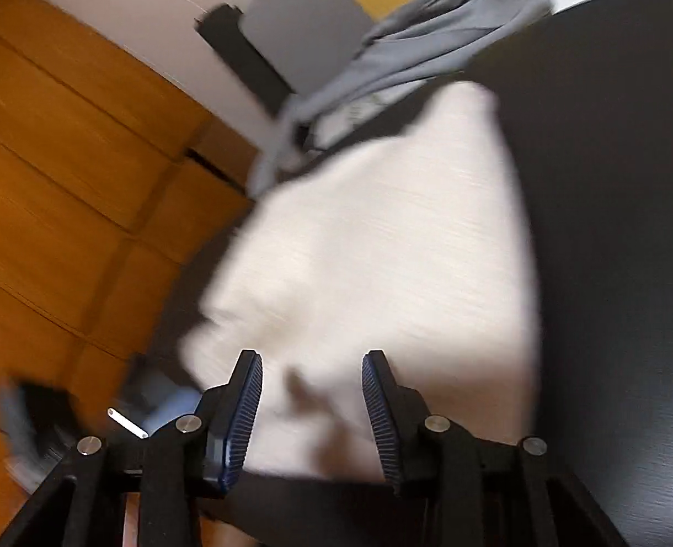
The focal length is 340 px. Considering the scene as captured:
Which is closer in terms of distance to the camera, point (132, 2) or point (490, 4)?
point (490, 4)

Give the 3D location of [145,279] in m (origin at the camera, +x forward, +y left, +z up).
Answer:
(1.063, 0.669, -0.023)

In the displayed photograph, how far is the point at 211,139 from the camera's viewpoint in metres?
1.413

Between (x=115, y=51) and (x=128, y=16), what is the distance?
0.188 meters

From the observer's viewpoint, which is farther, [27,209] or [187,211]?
[187,211]

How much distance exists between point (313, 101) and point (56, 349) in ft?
3.641

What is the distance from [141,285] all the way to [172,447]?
3.841 feet

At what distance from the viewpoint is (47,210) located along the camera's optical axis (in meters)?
0.831

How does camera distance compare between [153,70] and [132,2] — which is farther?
[153,70]

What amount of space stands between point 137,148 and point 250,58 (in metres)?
0.581

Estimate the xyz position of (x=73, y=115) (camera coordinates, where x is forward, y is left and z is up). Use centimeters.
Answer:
(94.1, 103.4, 63.1)

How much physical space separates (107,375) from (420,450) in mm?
1146

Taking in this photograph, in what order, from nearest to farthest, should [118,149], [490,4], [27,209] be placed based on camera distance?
1. [490,4]
2. [27,209]
3. [118,149]

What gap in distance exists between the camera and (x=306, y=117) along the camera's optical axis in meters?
0.952

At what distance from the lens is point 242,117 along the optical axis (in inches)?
59.32

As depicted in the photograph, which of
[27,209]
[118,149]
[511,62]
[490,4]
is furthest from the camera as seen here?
[118,149]

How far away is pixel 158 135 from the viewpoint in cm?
122.2

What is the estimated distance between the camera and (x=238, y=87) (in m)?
1.355

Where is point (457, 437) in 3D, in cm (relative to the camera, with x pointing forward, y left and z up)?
(7.3, -3.0, -4.0)

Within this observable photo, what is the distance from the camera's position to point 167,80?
4.269 feet

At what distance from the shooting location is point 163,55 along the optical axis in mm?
1209

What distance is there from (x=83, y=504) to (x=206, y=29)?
4.709 ft

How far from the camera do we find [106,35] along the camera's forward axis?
1.084 m
